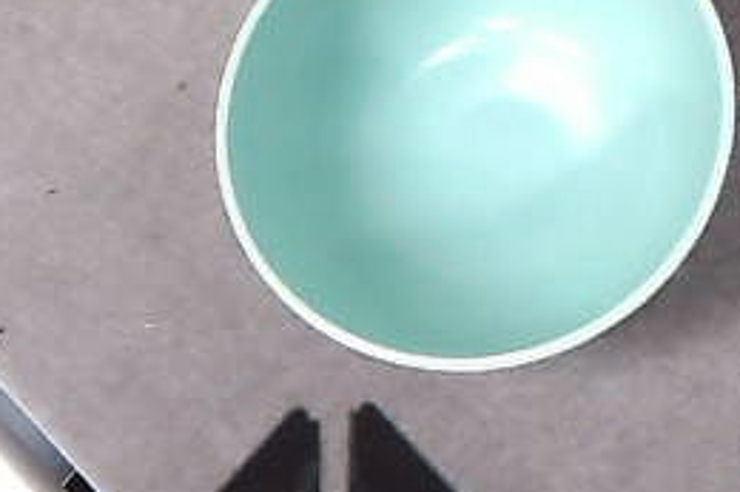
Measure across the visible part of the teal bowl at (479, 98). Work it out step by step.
Physical size ~ 11.6 cm
Edges: (217, 120), (732, 120)
Size in pixels = 732 - 217 = 515 px
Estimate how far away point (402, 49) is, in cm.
34.4
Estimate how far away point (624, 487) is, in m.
0.313
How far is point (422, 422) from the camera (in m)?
0.332
